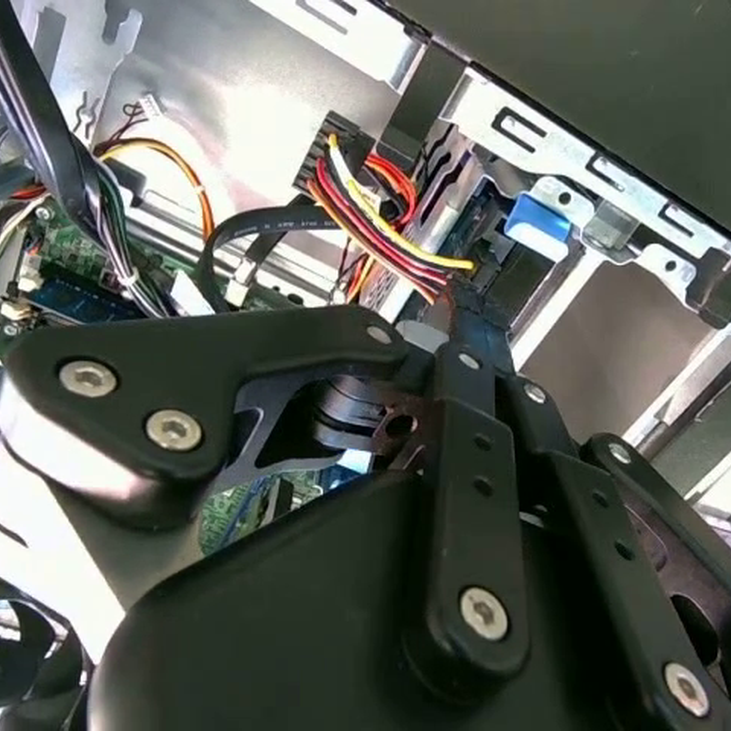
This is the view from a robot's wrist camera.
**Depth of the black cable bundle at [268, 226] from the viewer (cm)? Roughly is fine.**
Around 19 cm.

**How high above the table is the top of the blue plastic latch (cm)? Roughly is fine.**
Around 16 cm.

